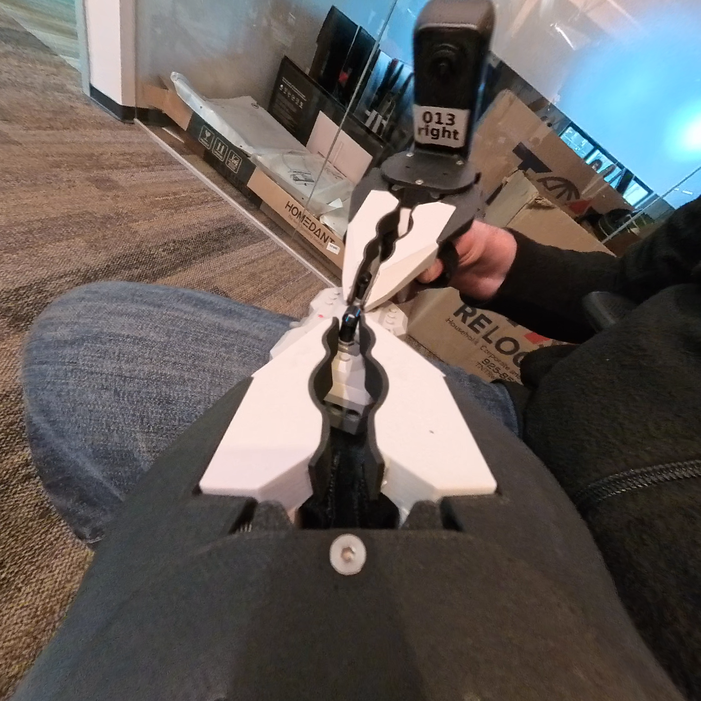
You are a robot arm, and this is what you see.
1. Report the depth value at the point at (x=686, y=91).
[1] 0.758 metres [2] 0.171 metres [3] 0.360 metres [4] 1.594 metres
[4] 1.594 metres
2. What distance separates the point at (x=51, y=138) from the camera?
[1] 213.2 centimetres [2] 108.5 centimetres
[2] 108.5 centimetres
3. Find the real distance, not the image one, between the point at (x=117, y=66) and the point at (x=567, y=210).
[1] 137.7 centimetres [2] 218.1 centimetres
[2] 218.1 centimetres
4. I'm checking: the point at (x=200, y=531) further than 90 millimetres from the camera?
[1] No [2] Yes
[1] No
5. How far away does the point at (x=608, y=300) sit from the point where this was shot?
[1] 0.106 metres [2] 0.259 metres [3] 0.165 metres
[2] 0.259 metres
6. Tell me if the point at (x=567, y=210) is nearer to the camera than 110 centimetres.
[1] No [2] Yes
[1] No
